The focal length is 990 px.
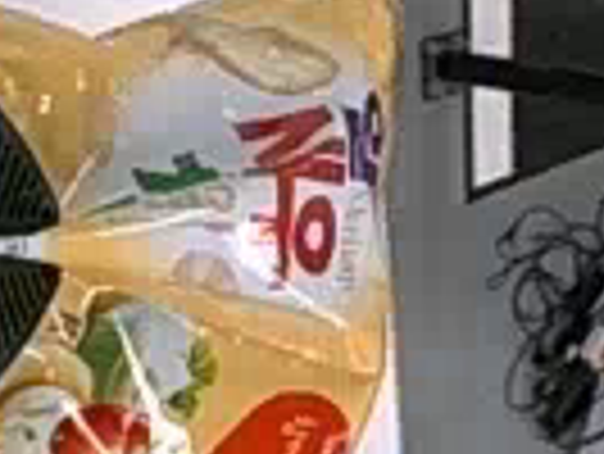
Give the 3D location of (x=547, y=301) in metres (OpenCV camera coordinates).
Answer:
(0.483, 0.148, 1.913)

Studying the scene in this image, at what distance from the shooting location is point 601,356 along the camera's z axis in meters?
1.996

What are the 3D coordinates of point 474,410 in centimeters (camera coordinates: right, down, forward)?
(33.1, 35.2, 186.5)

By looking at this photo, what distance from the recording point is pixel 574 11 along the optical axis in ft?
5.813

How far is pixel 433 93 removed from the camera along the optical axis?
1.583 meters

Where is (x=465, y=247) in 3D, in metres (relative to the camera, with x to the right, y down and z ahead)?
(0.290, 0.036, 1.728)

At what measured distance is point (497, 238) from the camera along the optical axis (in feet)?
5.840

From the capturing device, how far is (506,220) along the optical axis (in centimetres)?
178.9

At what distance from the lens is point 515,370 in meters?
1.918

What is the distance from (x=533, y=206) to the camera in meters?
1.827

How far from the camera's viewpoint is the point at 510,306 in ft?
6.084

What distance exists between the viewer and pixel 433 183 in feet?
5.364
